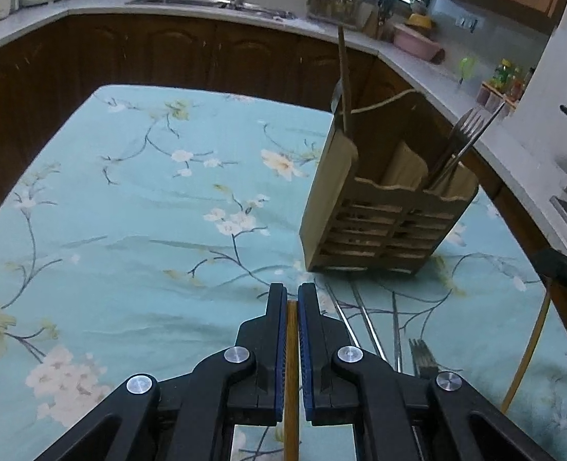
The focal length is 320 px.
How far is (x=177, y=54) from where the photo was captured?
1.145m

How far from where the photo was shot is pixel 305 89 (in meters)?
1.335

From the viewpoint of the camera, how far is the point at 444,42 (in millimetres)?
1500

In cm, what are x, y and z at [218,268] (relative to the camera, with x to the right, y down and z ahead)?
(-6.3, 3.7, 30.2)

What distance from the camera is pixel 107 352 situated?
0.703 ft

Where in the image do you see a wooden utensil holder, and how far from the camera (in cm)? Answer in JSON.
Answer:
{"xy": [383, 214], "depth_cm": 27.7}

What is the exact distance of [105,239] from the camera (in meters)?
0.286

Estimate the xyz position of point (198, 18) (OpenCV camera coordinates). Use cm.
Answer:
(-35.2, -85.4, 104.6)

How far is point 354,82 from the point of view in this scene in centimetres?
132.0

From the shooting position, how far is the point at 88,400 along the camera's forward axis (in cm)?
18.2

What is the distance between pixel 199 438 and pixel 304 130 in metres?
0.528

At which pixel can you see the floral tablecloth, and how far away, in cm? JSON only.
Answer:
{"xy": [144, 220], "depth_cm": 31.6}

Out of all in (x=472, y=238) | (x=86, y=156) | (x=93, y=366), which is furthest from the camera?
(x=472, y=238)

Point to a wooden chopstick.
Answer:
(290, 426)

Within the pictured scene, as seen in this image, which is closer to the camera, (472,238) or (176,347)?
(176,347)

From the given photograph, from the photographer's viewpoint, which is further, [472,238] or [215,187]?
[472,238]

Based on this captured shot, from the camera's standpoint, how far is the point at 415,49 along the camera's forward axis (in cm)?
144.8

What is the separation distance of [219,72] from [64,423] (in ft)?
4.449

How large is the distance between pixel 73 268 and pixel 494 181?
80.2 cm

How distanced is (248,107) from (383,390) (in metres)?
0.551
